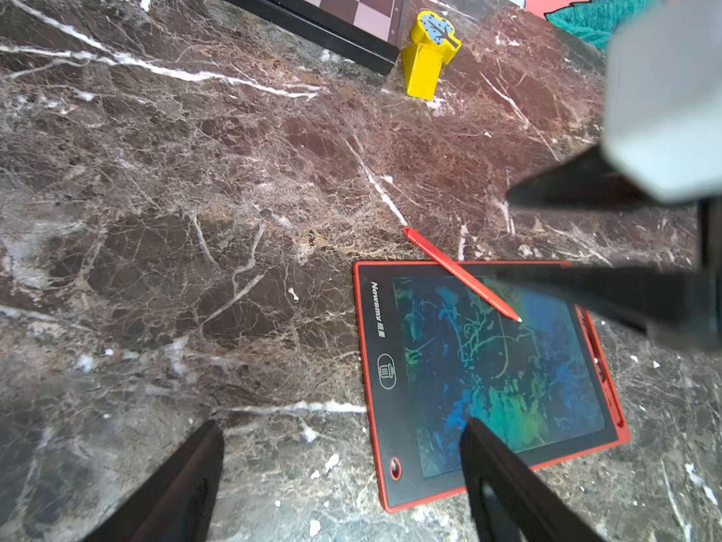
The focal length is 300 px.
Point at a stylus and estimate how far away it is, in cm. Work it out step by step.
Pixel: (417, 240)
Edge pixels: (404, 229), (521, 321)
Span in pixels = √((521 − 404)² + (321 − 229)²) = 149 px
Physical span ≈ 11.7 cm
Depth = focal length × physical span ÷ span in pixels = 300 × 11.7 ÷ 149 = 23.6 cm
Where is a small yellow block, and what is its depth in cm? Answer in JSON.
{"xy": [435, 46], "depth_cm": 28.1}
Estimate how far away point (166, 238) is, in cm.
18.7
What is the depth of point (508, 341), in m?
0.235
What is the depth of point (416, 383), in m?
0.202
